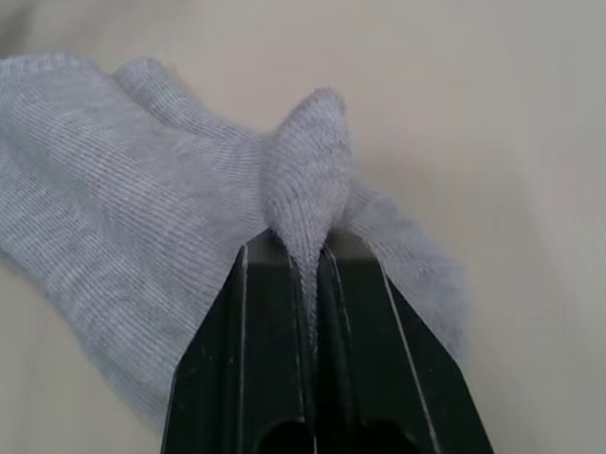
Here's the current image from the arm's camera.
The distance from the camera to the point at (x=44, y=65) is 15.2 centimetres.
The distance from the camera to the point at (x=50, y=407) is 13.3 centimetres.
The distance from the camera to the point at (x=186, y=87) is 17.1 centimetres.
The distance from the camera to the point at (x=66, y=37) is 24.4 centimetres.
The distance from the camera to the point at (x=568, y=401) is 9.7 centimetres.
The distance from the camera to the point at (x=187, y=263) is 10.7 centimetres.
